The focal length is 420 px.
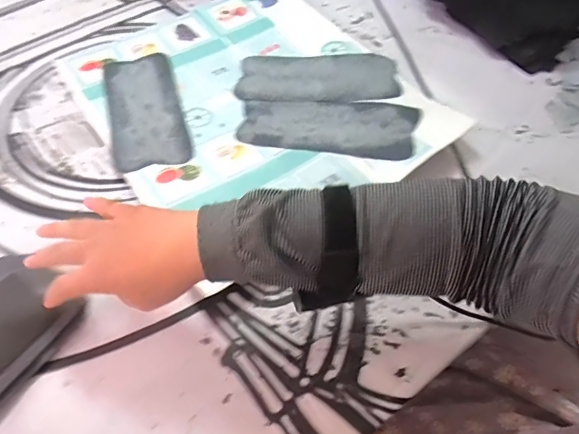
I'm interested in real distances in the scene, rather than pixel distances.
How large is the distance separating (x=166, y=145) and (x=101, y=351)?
0.852 ft

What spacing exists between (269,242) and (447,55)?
0.505 m

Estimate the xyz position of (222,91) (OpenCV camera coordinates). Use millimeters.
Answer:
(-97, -182, 613)

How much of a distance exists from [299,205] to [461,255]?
0.390 feet

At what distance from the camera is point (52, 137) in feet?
1.823

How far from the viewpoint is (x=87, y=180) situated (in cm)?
51.1

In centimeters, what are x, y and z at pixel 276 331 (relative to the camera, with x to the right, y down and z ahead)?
(-1.3, 11.1, 40.9)

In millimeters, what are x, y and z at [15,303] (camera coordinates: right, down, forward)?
(-264, 83, 408)

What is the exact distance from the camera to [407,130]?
21.25 inches

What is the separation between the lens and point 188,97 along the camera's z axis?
600mm

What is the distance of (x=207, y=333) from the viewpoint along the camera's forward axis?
1.340 feet

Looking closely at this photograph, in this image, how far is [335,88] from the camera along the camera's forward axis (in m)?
0.609

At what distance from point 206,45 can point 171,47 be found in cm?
5.5

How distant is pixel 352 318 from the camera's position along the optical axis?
41.3 cm

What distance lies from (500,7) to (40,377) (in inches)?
30.33

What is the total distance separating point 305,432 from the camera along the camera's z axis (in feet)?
1.182

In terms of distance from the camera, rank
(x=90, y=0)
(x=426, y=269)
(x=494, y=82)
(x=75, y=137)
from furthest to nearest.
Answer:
1. (x=90, y=0)
2. (x=494, y=82)
3. (x=75, y=137)
4. (x=426, y=269)

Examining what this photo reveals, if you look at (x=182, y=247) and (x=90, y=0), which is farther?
(x=90, y=0)

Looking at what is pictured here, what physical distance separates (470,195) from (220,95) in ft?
1.370

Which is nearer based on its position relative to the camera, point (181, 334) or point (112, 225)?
point (112, 225)

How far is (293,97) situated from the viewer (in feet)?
1.952

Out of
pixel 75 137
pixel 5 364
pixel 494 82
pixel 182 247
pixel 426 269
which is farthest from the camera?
pixel 494 82

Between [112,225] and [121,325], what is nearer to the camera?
[112,225]
